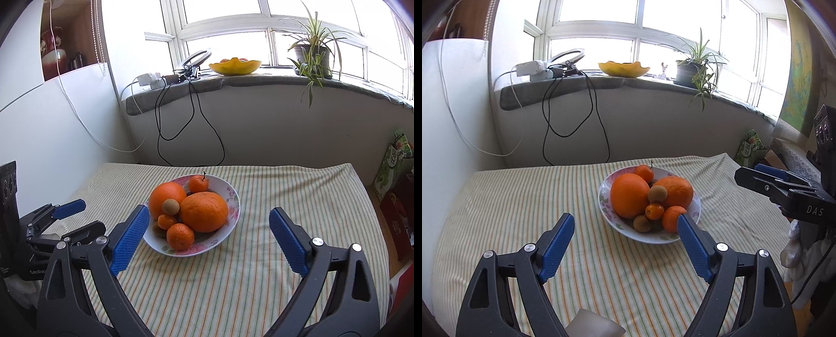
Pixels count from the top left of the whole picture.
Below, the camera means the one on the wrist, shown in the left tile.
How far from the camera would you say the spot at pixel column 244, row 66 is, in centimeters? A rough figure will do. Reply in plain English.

From the viewpoint of this photo, the spot at pixel column 244, row 66 is 42 centimeters away.

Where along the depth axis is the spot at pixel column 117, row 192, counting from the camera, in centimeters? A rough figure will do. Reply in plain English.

The estimated depth of the spot at pixel column 117, row 192 from the camera is 37 centimeters.

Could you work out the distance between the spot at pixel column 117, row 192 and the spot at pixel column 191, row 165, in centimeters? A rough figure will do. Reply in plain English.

The straight-line distance between the spot at pixel column 117, row 192 and the spot at pixel column 191, row 165 is 34 centimeters.

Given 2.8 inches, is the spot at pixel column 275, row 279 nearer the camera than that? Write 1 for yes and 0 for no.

0

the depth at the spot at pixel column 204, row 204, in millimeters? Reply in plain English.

The depth of the spot at pixel column 204, row 204 is 211 millimeters.

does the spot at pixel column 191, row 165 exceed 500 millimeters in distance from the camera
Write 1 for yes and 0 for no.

1

